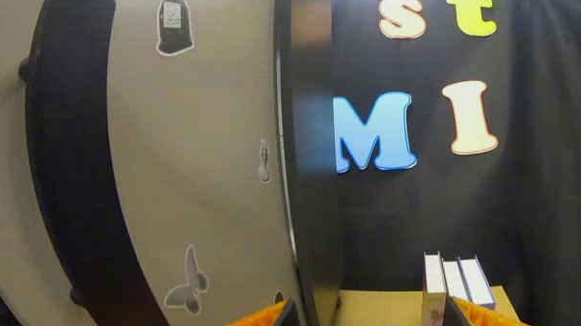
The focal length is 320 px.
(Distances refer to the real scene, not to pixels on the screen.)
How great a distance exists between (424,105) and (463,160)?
0.852 ft

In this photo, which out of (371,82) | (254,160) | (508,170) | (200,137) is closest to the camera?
(200,137)

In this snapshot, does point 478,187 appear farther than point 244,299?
Yes

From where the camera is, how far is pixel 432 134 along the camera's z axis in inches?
37.22

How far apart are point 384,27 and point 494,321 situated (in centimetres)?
129.1

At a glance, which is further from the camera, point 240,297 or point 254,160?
point 254,160

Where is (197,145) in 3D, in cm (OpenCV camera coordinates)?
(-7.0, -1.4, 22.0)

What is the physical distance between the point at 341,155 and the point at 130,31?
2.997 ft

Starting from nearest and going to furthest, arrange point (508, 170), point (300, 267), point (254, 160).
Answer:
point (254, 160) < point (300, 267) < point (508, 170)

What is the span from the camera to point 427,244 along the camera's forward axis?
874 millimetres

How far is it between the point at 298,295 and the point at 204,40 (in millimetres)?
381

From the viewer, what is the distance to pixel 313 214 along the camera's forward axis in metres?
0.472

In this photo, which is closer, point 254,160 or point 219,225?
point 219,225

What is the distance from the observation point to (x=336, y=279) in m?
0.619

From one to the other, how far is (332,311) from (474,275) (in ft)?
0.919

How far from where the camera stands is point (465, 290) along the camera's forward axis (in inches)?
14.60

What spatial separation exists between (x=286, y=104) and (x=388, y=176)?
671 mm

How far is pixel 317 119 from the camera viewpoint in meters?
0.525

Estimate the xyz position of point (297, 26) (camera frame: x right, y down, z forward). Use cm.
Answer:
(0.0, -21.6, 39.7)

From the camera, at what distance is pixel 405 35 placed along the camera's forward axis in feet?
3.561

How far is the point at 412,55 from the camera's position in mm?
1045

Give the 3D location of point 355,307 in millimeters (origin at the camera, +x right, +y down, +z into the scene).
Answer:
(142, 408, 680)

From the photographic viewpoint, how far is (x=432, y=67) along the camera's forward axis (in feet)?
3.303
